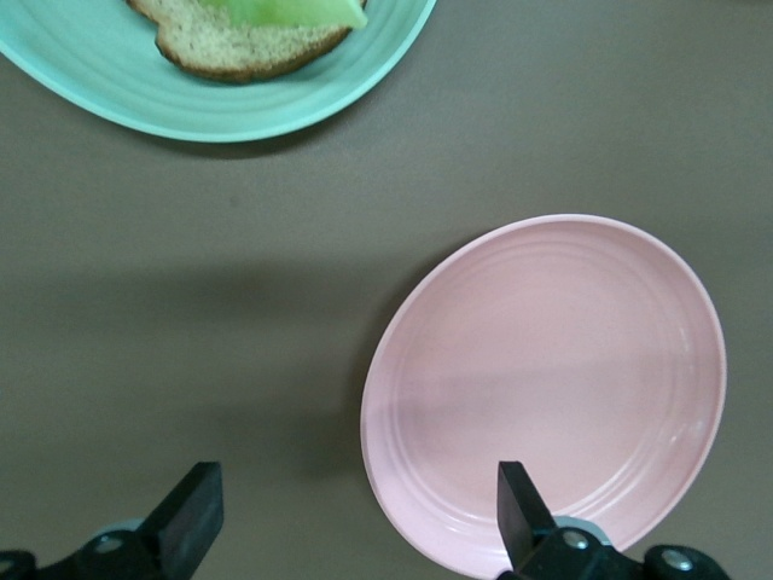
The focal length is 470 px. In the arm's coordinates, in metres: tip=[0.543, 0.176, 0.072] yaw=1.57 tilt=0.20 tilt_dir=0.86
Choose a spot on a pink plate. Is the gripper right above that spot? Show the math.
Pink plate: at (559, 349)
Going straight down, the gripper lands at: (346, 384)
Gap right in the picture ≈ 0.116 m
Gap up in the picture ≈ 0.010 m
Picture right, in the arm's axes = (cos(yaw), sin(yaw)) = (cos(1.57), sin(1.57)) = (0.001, 1.000)
Picture up, in the arm's axes = (-sin(yaw), cos(yaw)) = (-1.000, 0.001)
Move = gap right × picture right + gap up × picture up = 0.116 × (0.001, 1.000) + 0.010 × (-1.000, 0.001) = (-0.010, 0.116) m
Target = tip + move = (0.543, 0.176) + (-0.010, 0.116) = (0.533, 0.292) m
Distance to move = √((-0.010)² + 0.116²) = 0.116 m
Lined up (within 0.02 m)? 0.116 ≥ 0.02, so no
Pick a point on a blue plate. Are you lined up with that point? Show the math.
Blue plate: at (89, 48)
Going straight down, the gripper lands at: (346, 384)
Gap right in the picture ≈ -0.096 m
Gap up in the picture ≈ 0.154 m
Picture right, in the arm's axes = (cos(yaw), sin(yaw)) = (cos(1.57), sin(1.57)) = (0.001, 1.000)
Picture up, in the arm's axes = (-sin(yaw), cos(yaw)) = (-1.000, 0.001)
Move = gap right × picture right + gap up × picture up = -0.096 × (0.001, 1.000) + 0.154 × (-1.000, 0.001) = (-0.154, -0.096) m
Target = tip + move = (0.543, 0.176) + (-0.154, -0.096) = (0.389, 0.080) m
Distance to move = √((-0.154)² + (-0.096)²) = 0.181 m
Lined up (within 0.02 m)? 0.181 ≥ 0.02, so no
